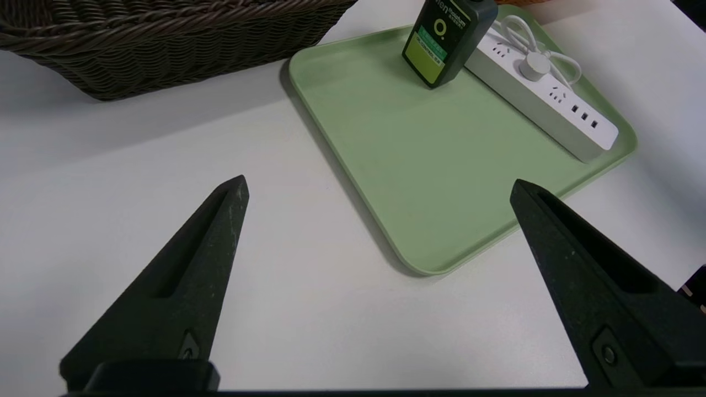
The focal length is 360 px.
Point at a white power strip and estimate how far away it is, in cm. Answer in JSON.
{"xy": [552, 106], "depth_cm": 39.9}
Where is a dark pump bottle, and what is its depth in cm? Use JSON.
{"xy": [454, 21], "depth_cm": 33.8}
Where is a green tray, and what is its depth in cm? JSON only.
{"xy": [434, 148], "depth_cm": 37.4}
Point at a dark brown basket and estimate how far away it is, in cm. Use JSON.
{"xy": [128, 47], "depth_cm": 24.7}
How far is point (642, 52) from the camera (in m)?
0.556
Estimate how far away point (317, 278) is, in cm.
28.9
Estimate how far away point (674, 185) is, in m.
0.438
